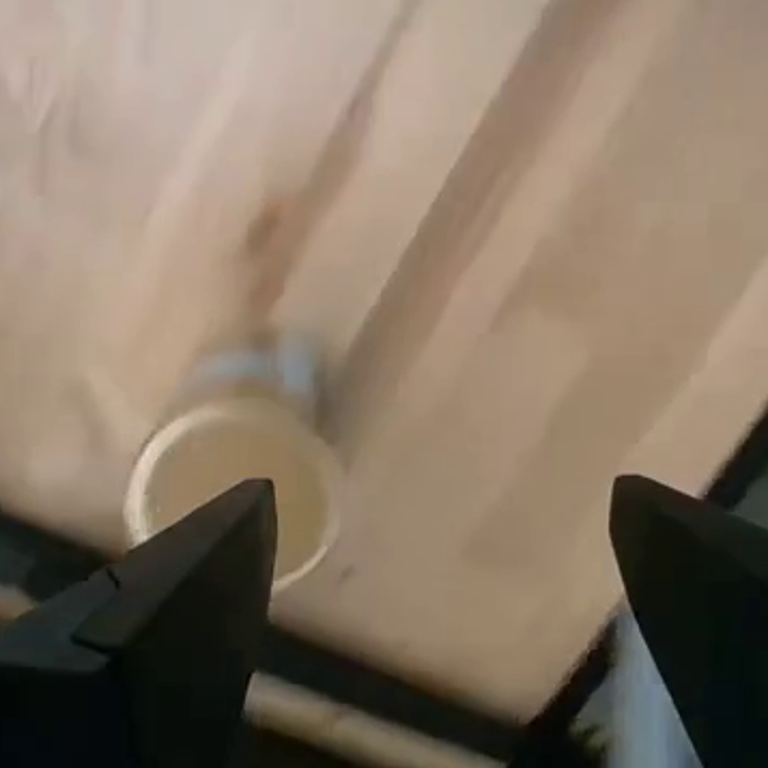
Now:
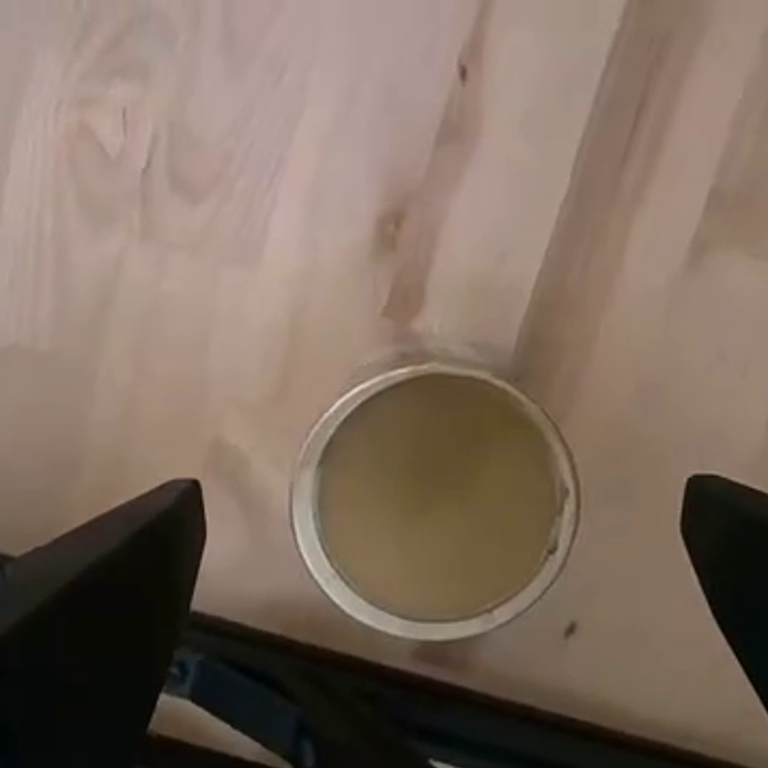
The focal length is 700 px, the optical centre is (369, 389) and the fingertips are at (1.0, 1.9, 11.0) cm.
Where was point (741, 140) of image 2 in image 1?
[555, 235]
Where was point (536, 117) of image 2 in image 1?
[404, 167]
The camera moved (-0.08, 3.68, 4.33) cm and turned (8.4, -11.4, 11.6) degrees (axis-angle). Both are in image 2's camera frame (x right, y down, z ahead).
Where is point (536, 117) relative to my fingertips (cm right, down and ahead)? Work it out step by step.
In image 1: (404, 167)
Lens distortion: small
Corrected for the turn = (404, 167) rotated by (-8.4, 11.4, -11.6) degrees = (507, 255)
Shift in y = 255 - 117 = 138 px
Pixels from centre = 255 - 389 = -134 px
Depth = (focal length · move down - pixels from centre · move ahead) / shift = (700 · 3.68 - (-134) · 4.33) / 138 = (2576 - (-580.22)) / 138 = 3156.22 / 138 = 22.9 cm
Right of the camera = (x - centre x) · depth / focal length = (536 - 369) · 22.9 / 700 = 5.5 cm
Down from the camera = (y - centre y) · depth / focal length = (117 - 389) · 22.9 / 700 = -8.9 cm
Offset = (right, down, depth) - fingertips = (5.5, -8.9, 22.9) - (1.0, 1.9, 11.0) = (4.5, -10.8, 11.9) cm
Between the fingers? no
